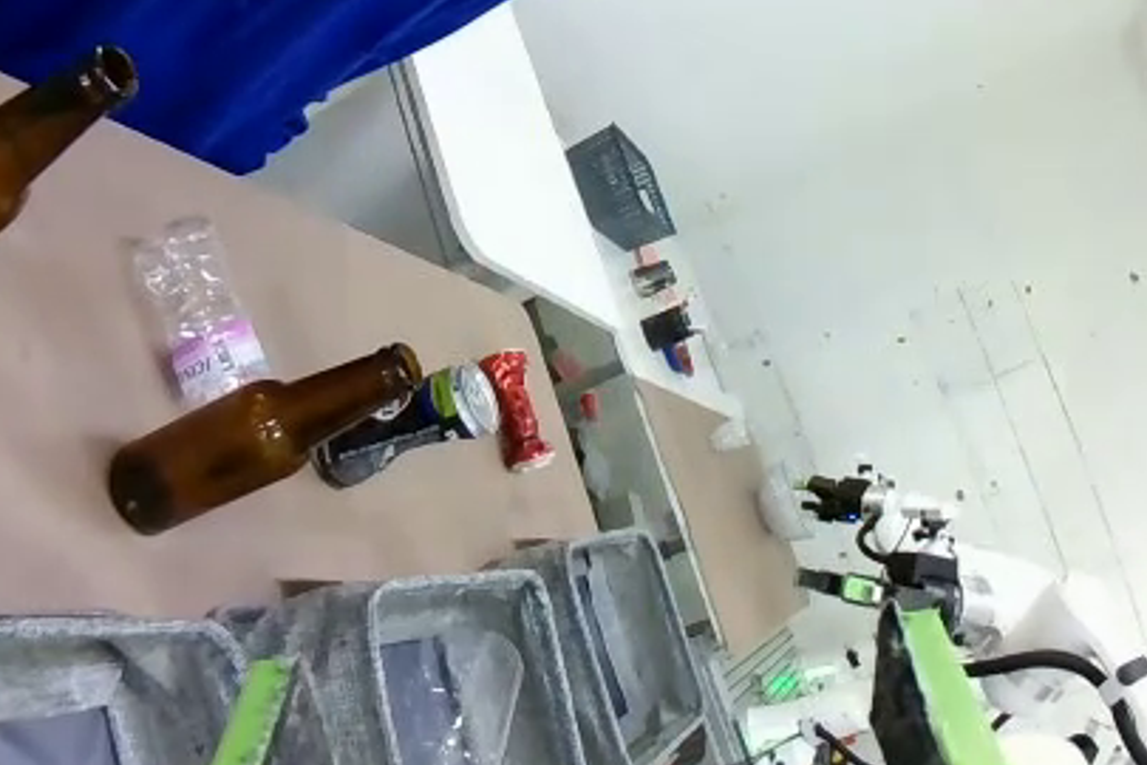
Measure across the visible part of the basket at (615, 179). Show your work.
Actual size ≈ 26.7 cm
Edges: (597, 134), (641, 244)
Apparent size = sqrt((641 - 597)^2 + (244 - 134)^2) = 118 px
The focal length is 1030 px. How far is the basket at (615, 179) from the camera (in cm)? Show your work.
Depth = focal length * actual size / apparent size = 1030 * 26.7 / 118 = 233.1 cm
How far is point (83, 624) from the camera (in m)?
0.378
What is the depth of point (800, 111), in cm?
324.1
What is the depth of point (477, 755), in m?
0.750
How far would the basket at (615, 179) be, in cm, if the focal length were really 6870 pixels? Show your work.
Depth = focal length * actual size / apparent size = 6870 * 26.7 / 118 = 1554.5 cm
